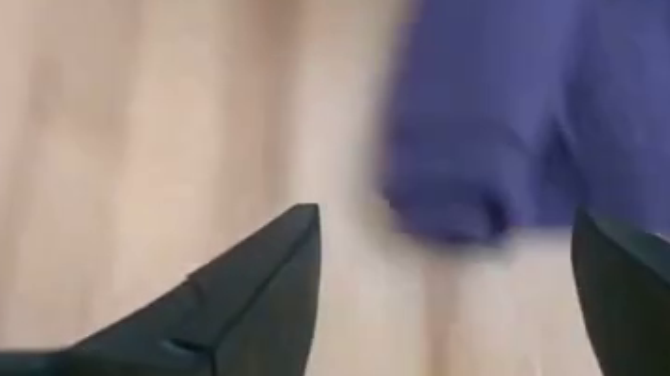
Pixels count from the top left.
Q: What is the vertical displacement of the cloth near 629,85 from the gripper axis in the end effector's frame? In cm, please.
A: up 0.3
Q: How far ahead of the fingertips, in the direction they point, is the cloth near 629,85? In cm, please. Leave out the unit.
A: 7.6
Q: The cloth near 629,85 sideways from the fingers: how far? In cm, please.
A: right 5.9
